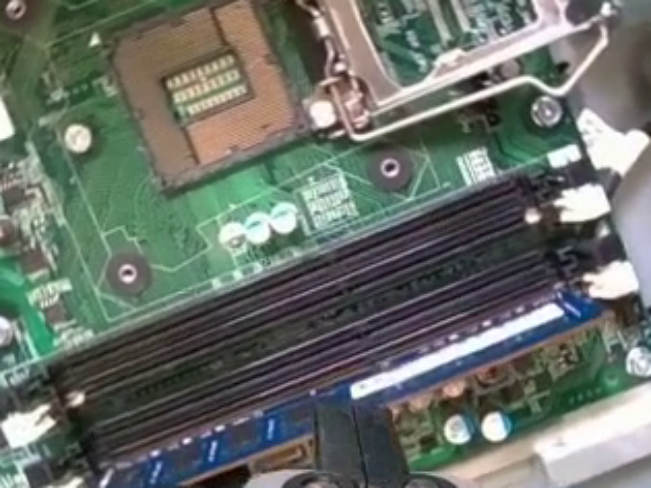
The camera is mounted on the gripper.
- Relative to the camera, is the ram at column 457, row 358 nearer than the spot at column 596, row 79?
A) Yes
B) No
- A) Yes
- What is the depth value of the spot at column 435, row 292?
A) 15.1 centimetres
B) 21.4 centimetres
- B) 21.4 centimetres
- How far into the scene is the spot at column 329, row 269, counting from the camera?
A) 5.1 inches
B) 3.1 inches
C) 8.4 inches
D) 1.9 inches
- C) 8.4 inches
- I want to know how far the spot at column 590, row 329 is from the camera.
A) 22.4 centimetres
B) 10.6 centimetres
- A) 22.4 centimetres
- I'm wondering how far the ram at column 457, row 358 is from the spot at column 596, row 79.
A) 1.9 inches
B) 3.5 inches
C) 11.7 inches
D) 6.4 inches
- B) 3.5 inches
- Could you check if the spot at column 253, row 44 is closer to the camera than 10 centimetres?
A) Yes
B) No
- B) No
